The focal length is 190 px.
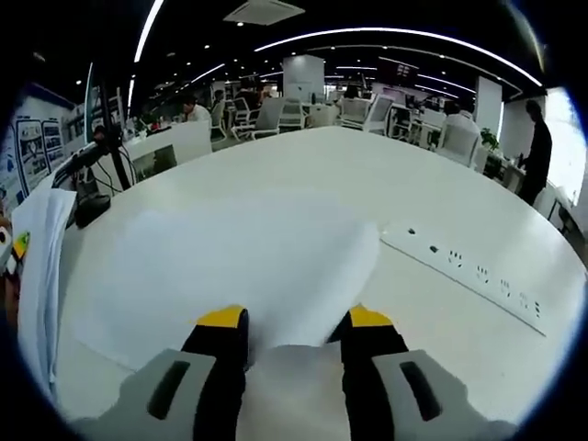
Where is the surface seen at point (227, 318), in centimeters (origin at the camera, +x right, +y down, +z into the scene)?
(-3.5, 5.0, 8.7)

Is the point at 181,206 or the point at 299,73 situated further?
the point at 299,73

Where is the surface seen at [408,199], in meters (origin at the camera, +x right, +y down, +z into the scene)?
(0.171, -0.035, 0.253)

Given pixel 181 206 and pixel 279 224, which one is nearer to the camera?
pixel 279 224

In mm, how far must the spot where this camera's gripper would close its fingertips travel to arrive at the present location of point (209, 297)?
77

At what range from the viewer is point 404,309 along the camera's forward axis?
0.121m

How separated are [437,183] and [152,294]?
1.574 ft

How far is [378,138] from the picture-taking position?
1.993 feet

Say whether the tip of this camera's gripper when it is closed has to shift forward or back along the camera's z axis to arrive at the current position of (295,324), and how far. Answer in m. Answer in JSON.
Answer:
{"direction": "back", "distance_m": 0.028}

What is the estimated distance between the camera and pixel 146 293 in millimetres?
129

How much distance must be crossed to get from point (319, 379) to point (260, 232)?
143 mm

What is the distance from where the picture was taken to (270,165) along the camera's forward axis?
35.4cm

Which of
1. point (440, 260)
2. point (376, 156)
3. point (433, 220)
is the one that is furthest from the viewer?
point (376, 156)

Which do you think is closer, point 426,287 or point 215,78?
point 426,287

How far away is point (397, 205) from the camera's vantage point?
23.9cm

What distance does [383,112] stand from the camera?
1.503m

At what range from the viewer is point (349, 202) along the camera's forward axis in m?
0.244

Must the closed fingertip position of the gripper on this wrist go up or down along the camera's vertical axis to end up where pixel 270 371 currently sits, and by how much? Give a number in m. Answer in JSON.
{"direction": "down", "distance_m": 0.036}

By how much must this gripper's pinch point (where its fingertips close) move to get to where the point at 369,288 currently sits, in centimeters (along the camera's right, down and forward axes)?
(4.9, -0.3, 1.2)

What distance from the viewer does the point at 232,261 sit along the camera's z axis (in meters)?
0.161

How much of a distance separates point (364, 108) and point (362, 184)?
3.209 m

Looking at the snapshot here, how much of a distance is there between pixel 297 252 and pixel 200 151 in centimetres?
196.0

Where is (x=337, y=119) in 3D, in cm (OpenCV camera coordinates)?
(73.8, -175.3, 290.5)

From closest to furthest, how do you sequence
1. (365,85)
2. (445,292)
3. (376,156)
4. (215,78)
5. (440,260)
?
(445,292), (440,260), (376,156), (365,85), (215,78)

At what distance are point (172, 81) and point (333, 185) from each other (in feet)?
17.722

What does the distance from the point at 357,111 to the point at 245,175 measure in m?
3.220

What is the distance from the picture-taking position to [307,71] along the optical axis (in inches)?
148.10
